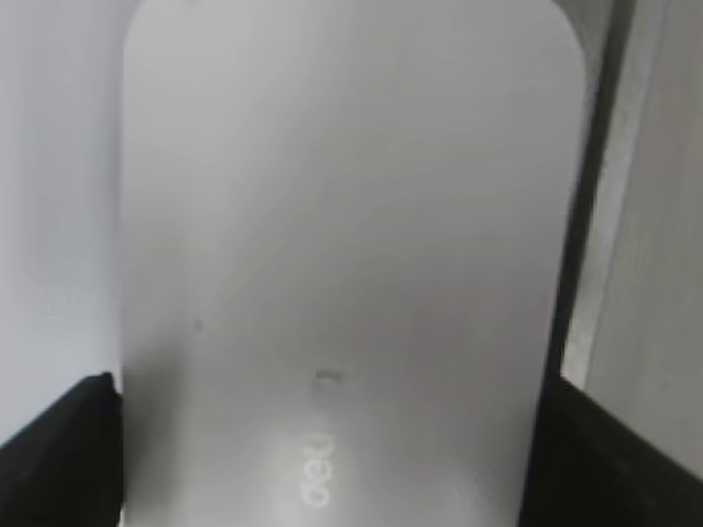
Query: How distant is point (277, 523) from point (232, 390)? [centimetres]
Result: 2
Query: How far back from the lens is point (356, 244)? [centimetres]
Result: 10
Query: Judge whether point (53, 68) lies more than 9.9 cm away from the camera. (Y/N)
Result: Y
